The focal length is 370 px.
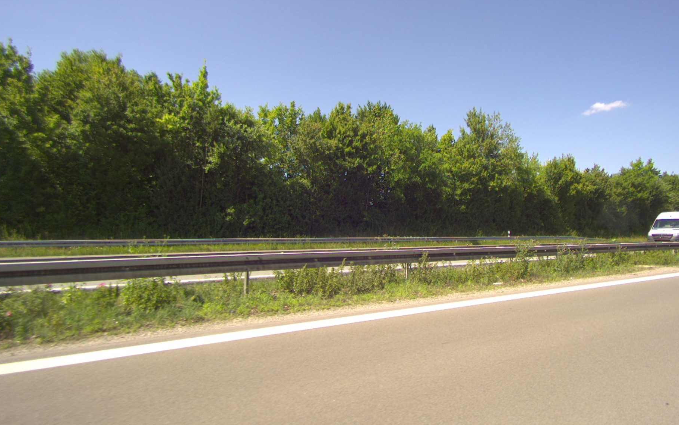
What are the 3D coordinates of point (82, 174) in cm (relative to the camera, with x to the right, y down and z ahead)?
(-1629, -229, 2349)

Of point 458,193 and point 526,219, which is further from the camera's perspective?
point 526,219

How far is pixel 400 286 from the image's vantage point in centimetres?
758

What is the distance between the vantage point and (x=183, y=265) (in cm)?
624

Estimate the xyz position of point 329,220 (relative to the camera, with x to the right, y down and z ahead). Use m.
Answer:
(-0.90, 0.72, 33.14)

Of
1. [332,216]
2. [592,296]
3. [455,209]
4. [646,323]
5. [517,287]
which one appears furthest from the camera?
[455,209]

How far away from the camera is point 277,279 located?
298 inches

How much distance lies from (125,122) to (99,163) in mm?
3017

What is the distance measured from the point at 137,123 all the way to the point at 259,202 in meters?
9.93

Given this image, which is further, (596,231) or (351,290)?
(596,231)

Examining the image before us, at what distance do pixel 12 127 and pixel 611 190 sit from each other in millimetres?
72989

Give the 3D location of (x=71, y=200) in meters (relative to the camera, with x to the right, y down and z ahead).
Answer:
(-17.30, -0.75, 23.92)

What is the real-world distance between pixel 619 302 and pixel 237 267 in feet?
23.2

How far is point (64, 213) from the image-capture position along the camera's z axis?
2370cm

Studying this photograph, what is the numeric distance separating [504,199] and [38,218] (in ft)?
145

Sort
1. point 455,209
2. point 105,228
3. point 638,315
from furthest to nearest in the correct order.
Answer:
point 455,209 → point 105,228 → point 638,315

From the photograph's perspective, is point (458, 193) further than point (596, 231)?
No

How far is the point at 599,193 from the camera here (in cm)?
5434

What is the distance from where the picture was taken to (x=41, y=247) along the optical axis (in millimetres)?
19375

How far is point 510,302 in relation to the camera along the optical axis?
6630mm

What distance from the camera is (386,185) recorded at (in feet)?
124

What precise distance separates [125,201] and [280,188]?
1120 centimetres

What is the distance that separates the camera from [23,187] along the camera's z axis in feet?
74.0
